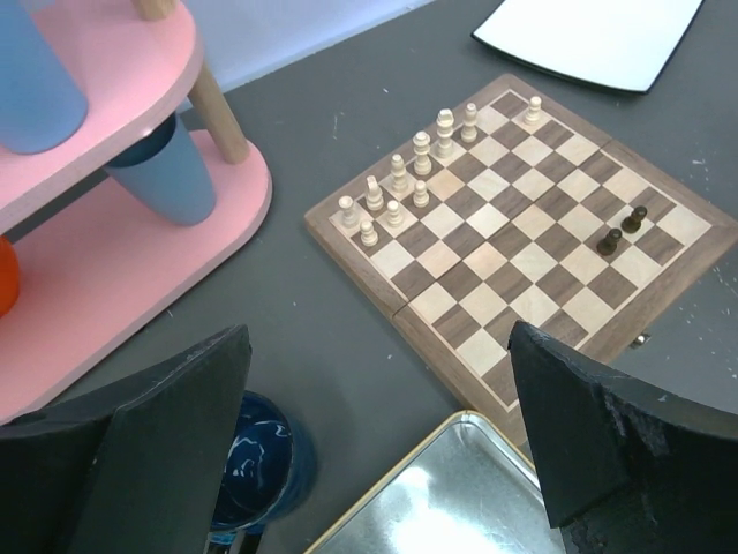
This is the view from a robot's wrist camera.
To decrease the gap between the pale cream chessmen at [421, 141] and the dark brown pawn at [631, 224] by moving only the pale cream chessmen, do I sweep it right or left in the image?

right

Seen from in front of a backlit sign showing this photo, does the dark brown pawn appear to the left or right of the pale cream chessmen?

right

